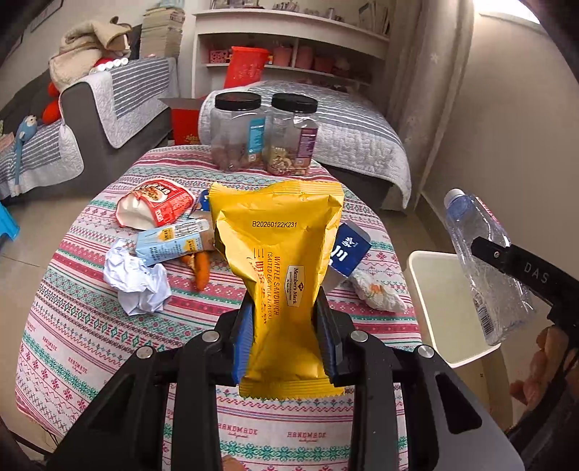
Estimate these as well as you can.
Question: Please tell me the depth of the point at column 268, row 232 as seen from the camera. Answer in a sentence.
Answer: The z-distance from the camera to the point at column 268, row 232 is 4.2 inches.

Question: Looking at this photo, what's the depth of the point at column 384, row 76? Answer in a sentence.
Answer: The range from the camera to the point at column 384, row 76 is 29.8 inches.

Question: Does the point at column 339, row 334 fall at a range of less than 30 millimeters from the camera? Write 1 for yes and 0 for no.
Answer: 0

